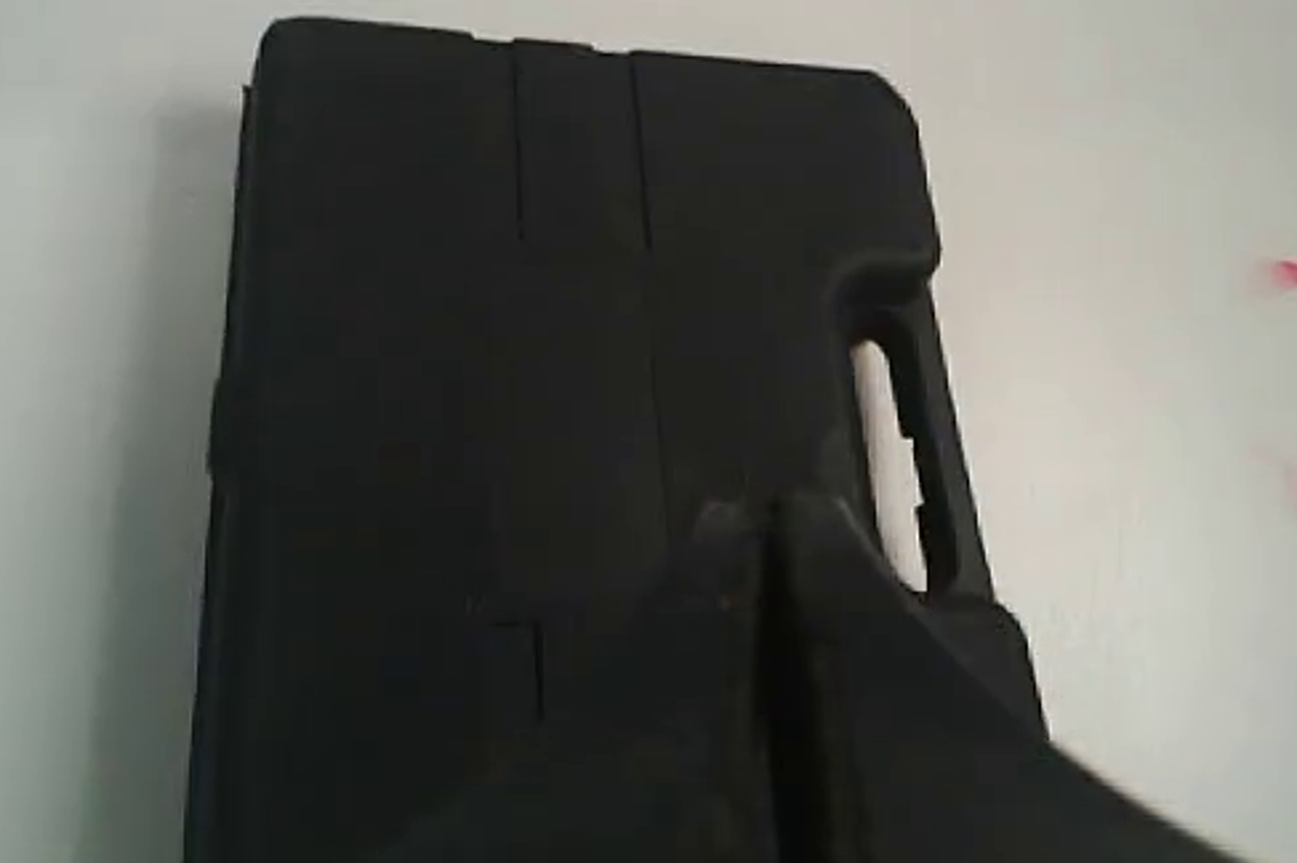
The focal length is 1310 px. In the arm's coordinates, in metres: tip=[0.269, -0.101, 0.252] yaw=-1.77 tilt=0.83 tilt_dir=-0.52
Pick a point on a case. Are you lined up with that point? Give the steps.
Case: at (525, 411)
Spot straight below the gripper: (430, 803)
Error right in the image ≈ 0.008 m
Error up in the image ≈ 0.092 m
Image right, in the arm's axes = (cos(yaw), sin(yaw)) = (cos(-1.77), sin(-1.77)) = (-0.198, -0.980)
Image up, in the arm's axes = (-sin(yaw), cos(yaw)) = (0.980, -0.198)
Move = error right × image right + error up × image up = 0.008 × (-0.198, -0.980) + 0.092 × (0.980, -0.198) = (0.089, -0.026) m
Goal = tip + move = (0.269, -0.101) + (0.089, -0.026) = (0.358, -0.127) m
Distance to move = √(0.089² + (-0.026)²) = 0.093 m
Lined up (within 0.02 m)? 0.093 ≥ 0.02, so no
